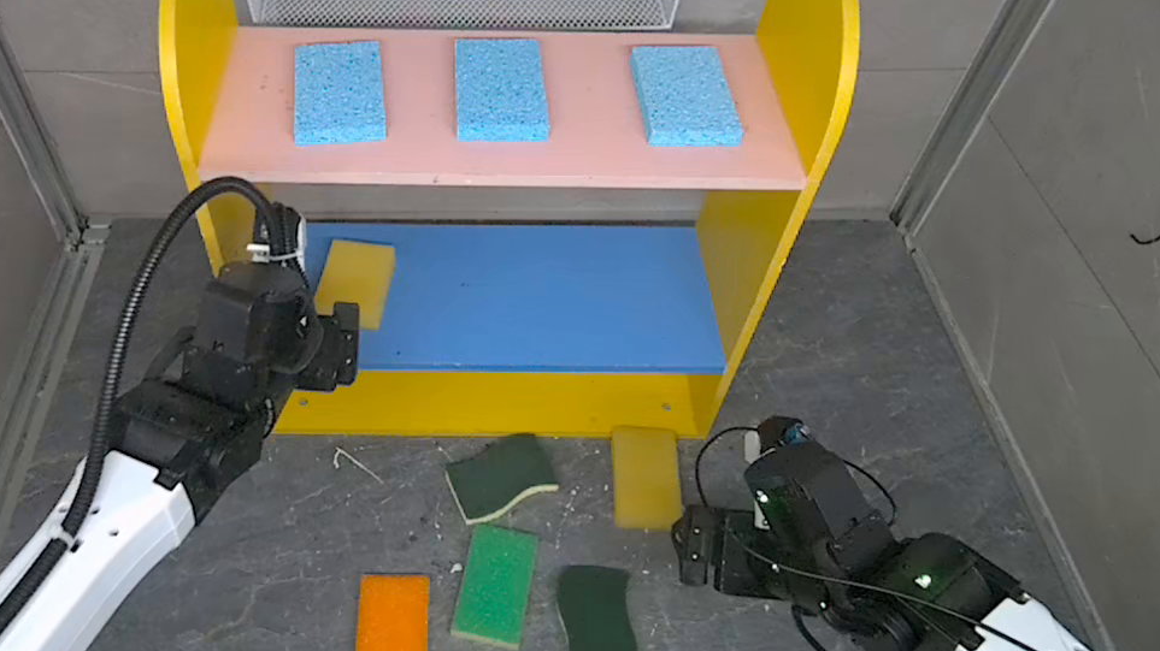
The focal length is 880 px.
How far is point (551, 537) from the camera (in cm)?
93.2
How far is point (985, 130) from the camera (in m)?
1.113
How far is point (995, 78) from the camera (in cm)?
106.1
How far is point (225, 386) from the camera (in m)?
0.569
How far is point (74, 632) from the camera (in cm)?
45.7
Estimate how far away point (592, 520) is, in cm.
94.9
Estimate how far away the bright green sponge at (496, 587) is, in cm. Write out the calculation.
True size ≈ 11.2 cm
Endpoints: (485, 643), (507, 531)
Apparent size = sqrt((507 - 485)^2 + (643 - 531)^2) = 114 px
Depth = focal length * true size / apparent size = 880 * 11.2 / 114 = 86.5 cm
